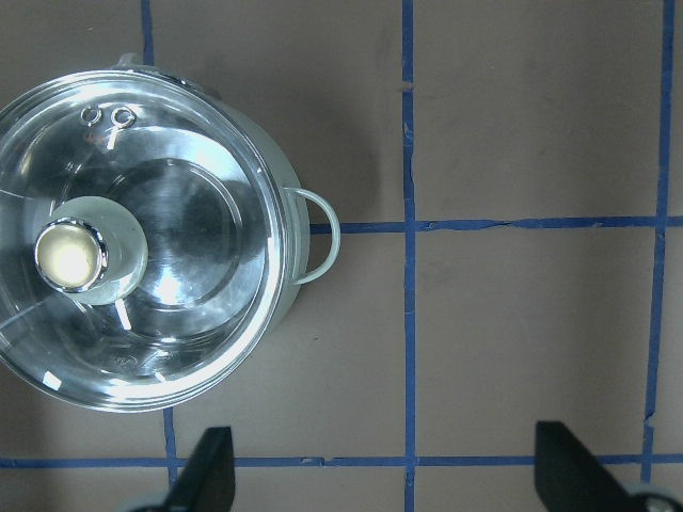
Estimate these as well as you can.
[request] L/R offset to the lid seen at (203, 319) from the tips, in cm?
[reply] 12.7 to the left
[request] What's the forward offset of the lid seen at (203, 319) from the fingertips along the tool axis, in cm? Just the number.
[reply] 24.1
